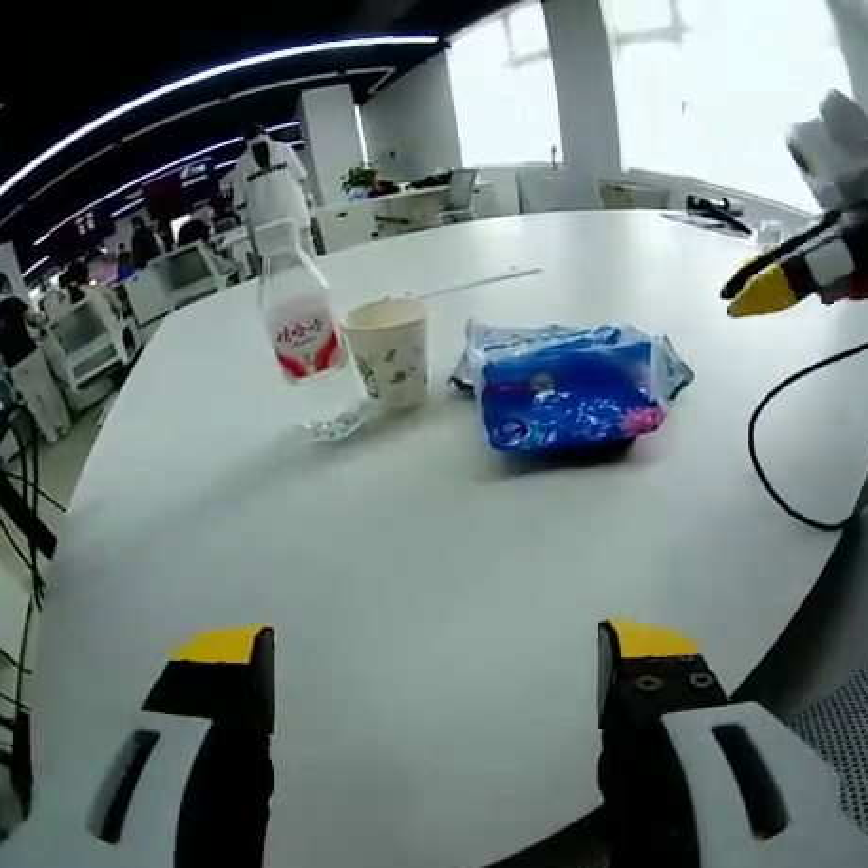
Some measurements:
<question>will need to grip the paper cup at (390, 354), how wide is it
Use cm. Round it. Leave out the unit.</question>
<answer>6</answer>
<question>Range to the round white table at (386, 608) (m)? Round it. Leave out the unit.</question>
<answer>0.20</answer>
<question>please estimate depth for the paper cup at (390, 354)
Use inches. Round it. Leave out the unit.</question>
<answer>12</answer>
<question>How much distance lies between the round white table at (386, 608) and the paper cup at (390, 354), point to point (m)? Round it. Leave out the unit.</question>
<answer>0.18</answer>
